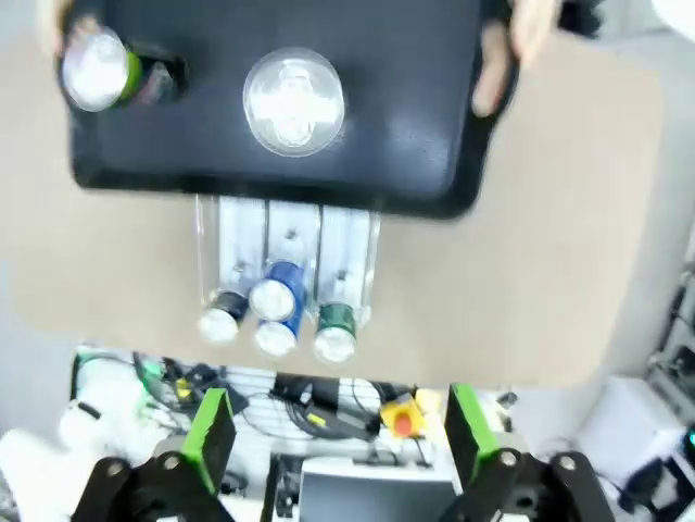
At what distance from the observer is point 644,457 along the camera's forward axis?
1.358 meters

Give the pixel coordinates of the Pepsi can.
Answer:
[101,67]

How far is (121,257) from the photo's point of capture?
57.2 cm

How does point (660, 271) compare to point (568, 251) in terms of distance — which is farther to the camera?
point (660, 271)

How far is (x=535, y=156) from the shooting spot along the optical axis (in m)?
0.507

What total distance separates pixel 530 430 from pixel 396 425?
1.566 m

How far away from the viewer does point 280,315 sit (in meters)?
0.444

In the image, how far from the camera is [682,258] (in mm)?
1547

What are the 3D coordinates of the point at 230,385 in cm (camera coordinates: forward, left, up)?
(82.7, 26.2, -25.3)

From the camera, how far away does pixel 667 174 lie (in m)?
1.406

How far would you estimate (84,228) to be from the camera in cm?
55.4

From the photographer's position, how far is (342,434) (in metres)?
0.844

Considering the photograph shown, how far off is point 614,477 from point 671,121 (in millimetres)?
1794

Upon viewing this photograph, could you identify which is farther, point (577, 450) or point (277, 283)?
point (577, 450)

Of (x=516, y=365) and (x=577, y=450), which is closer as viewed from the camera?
(x=516, y=365)

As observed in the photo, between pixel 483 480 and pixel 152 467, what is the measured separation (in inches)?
3.33

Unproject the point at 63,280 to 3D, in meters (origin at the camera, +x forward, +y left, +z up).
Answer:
(0.590, 0.524, -0.015)

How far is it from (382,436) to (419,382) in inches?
11.53
